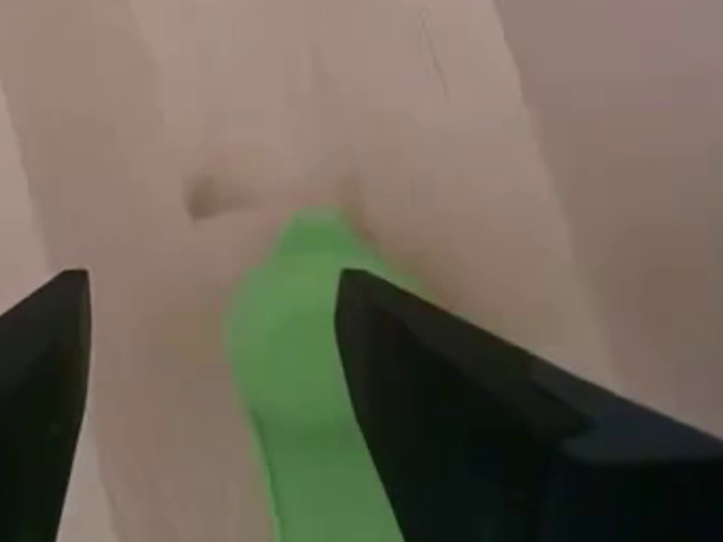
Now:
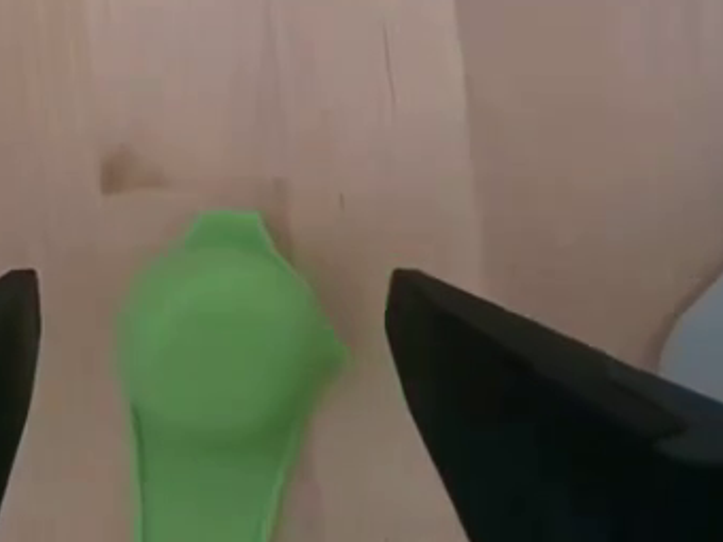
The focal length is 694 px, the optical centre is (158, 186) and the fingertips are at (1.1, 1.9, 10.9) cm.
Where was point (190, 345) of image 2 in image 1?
[290, 341]
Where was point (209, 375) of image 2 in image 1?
[313, 367]
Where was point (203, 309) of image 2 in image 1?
[296, 306]
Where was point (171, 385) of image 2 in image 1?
[277, 385]
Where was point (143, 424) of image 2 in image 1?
[263, 426]
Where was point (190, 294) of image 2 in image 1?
[283, 294]
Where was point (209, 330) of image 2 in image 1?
[305, 325]
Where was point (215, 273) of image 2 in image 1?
[303, 271]
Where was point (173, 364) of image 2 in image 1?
[277, 361]
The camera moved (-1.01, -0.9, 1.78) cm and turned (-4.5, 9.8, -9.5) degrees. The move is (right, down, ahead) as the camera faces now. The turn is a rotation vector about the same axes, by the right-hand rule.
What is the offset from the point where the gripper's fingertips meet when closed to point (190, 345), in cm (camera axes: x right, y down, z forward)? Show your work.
Same point in image 1: (290, 341)
Lens distortion: small
Corrected for the turn = (290, 341) rotated by (4.5, -9.8, 9.5) degrees = (147, 292)
Disparity in y = 292 - 345 = -53 px
Pixels from centre = 292 - 186 = 106 px
Depth = (focal length × move down - pixels from centre × move ahead) / disparity = (694 × (-0.9) - 106 × 1.78) / (-53) = (-624.6 - 188.68) / (-53) = -813.28 / (-53) = 15.3 cm
Right of the camera = (x - centre x) × depth / focal length = (190 - 158) × 15.3 / 694 = 0.7 cm
Down from the camera = (y - centre y) × depth / focal length = (345 - 186) × 15.3 / 694 = 3.5 cm
From the fingertips = (right, down, depth) - fingertips = (0.7, 3.5, 15.3) - (1.1, 1.9, 10.9) = (-0.4, 1.6, 4.4) cm
Between the fingers? no
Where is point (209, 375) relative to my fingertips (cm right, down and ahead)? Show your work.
Same point in image 1: (313, 367)
Lens distortion: small
Corrected for the turn = (313, 367) rotated by (4.5, -9.8, 9.5) degrees = (165, 320)
Disparity in y = 320 - 375 = -55 px
Pixels from centre = 320 - 186 = 134 px
Depth = (focal length × move down - pixels from centre × move ahead) / disparity = (694 × (-0.9) - 134 × 1.78) / (-55) = (-624.6 - 238.52) / (-55) = -863.12 / (-55) = 15.7 cm
Right of the camera = (x - centre x) × depth / focal length = (209 - 158) × 15.7 / 694 = 1.2 cm
Down from the camera = (y - centre y) × depth / focal length = (375 - 186) × 15.7 / 694 = 4.3 cm
From the fingertips = (right, down, depth) - fingertips = (1.2, 4.3, 15.7) - (1.1, 1.9, 10.9) = (0.1, 2.4, 4.8) cm
Between the fingers? no
